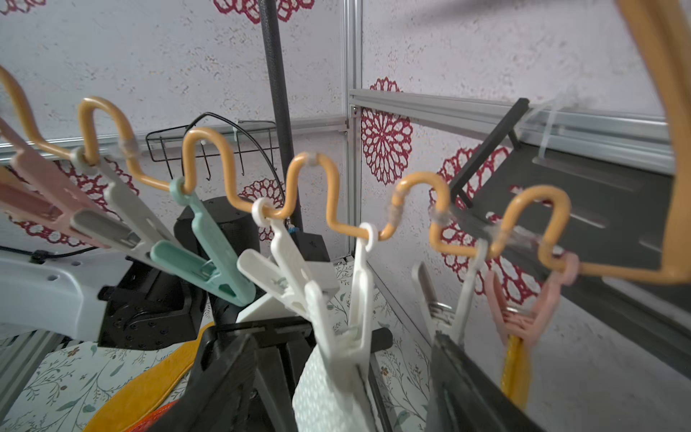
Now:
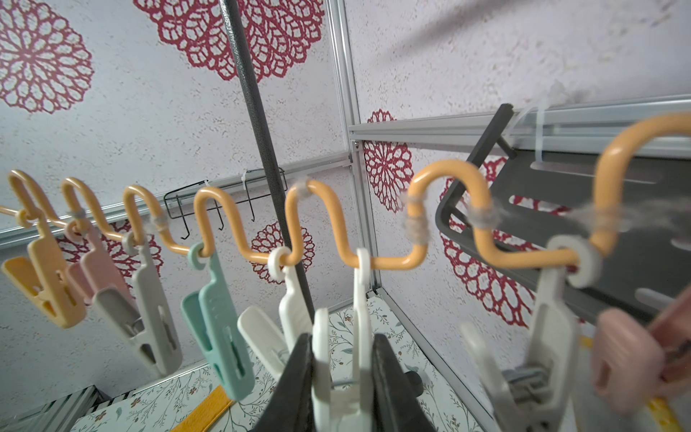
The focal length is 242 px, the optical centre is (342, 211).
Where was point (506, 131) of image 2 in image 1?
[517, 124]
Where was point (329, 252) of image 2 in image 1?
[314, 215]
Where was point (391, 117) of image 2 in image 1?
[397, 88]
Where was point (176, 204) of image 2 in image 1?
[159, 146]
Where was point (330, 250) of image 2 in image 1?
[315, 213]
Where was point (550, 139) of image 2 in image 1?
[554, 138]
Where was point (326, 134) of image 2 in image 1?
[325, 94]
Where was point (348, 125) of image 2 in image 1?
[349, 88]
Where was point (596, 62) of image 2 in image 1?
[610, 73]
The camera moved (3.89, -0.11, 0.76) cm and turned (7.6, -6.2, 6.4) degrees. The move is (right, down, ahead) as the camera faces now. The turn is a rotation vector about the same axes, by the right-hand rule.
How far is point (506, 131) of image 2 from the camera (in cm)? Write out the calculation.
Same point in image 1: (517, 124)
Lens distortion: small
With the camera's turn undone = (517, 124) rotated by (-7.6, 6.2, -6.4) degrees = (541, 132)
Disparity in x = 541 - 506 = 35 px
Pixels from centre = 541 - 342 = 199 px
Depth = (focal length * move right - pixels from centre * move ahead) / disparity = (242 * 3.89 - 199 * 0.76) / 35 = (941.38 - 151.24) / 35 = 790.14 / 35 = 22.6 cm
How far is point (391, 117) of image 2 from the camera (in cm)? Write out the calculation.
Same point in image 1: (397, 88)
Lens distortion: small, but non-square pixels can throw off triangulation
Depth: about 46.2 cm
